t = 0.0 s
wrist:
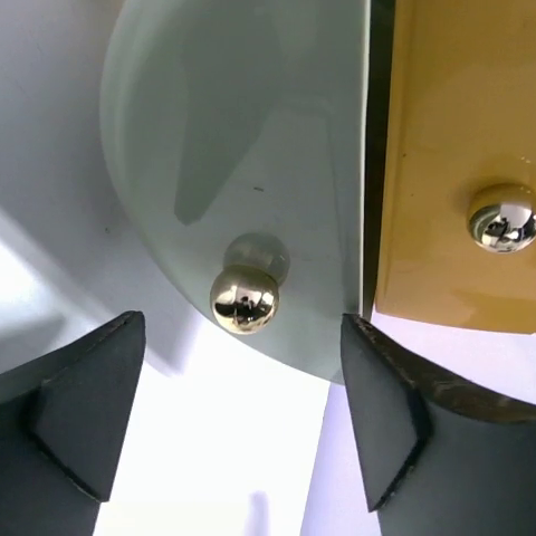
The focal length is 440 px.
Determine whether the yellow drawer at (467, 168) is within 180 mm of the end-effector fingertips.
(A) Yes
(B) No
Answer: (A) Yes
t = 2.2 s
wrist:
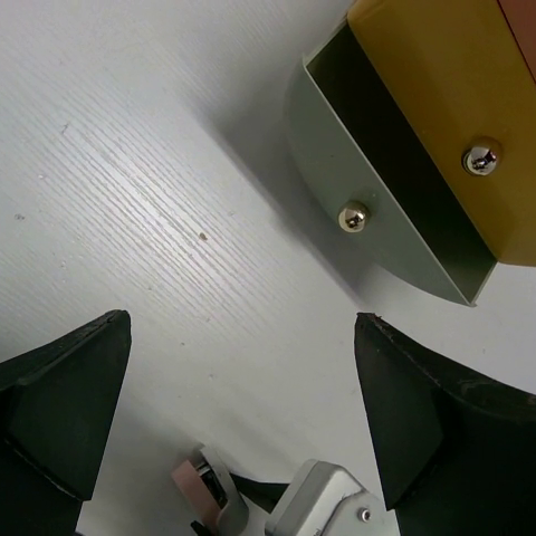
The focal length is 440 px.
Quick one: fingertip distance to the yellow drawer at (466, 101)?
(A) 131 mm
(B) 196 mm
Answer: (B) 196 mm
